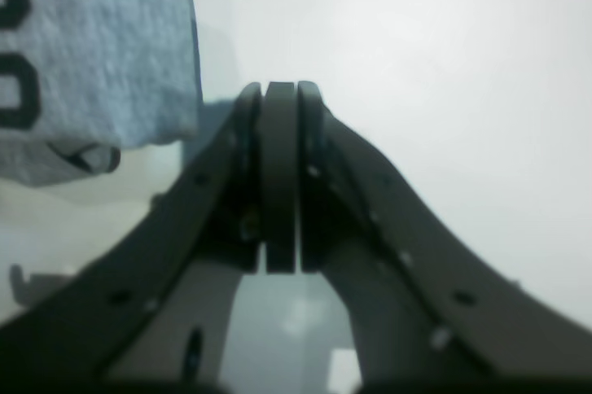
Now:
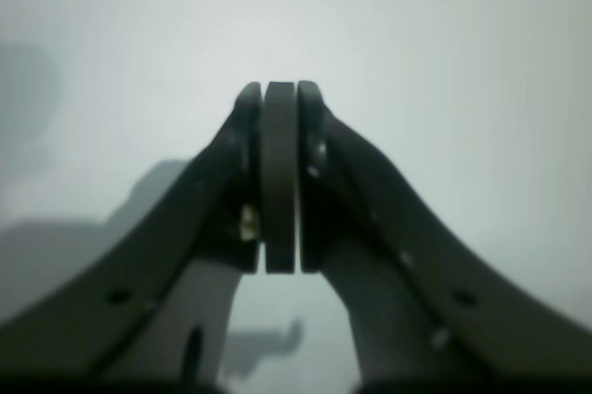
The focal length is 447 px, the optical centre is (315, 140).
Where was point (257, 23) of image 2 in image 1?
[397, 33]
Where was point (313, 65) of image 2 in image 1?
[479, 106]
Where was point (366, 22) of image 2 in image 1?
[588, 39]
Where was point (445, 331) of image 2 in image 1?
on the gripper
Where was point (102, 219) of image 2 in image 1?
hidden
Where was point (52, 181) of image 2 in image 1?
[109, 224]
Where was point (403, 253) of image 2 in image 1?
on the gripper
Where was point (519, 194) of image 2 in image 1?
out of view
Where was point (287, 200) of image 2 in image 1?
on the gripper
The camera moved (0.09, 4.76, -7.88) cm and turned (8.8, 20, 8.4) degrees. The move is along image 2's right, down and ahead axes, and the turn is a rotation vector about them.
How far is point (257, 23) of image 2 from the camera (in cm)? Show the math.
Same point in image 1: (397, 33)
Lens distortion: small
Without the rotation = (397, 33) rotated by (-8.8, -20, -8.4) degrees = (228, 105)
Shift in y = 105 − 23 = 82 px
Pixels from centre = 105 − 140 = -35 px
Depth = (focal length × move down − pixels from centre × move ahead) ÷ shift = (447 × 4.76 − (-35) × (-7.88)) ÷ 82 = (2127.72 − 275.8) ÷ 82 = 1851.92 ÷ 82 = 22.6 cm
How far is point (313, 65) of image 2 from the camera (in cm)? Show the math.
Same point in image 1: (479, 106)
Lens distortion: small
Without the rotation = (479, 106) rotated by (-8.8, -20, -8.4) degrees = (315, 164)
Shift in y = 164 − 65 = 99 px
Pixels from centre = 164 − 140 = 24 px
Depth = (focal length × move down − pixels from centre × move ahead) ÷ shift = (447 × 4.76 − 24 × (-7.88)) ÷ 99 = (2127.72 − (-189.12)) ÷ 99 = 2316.84 ÷ 99 = 23.4 cm
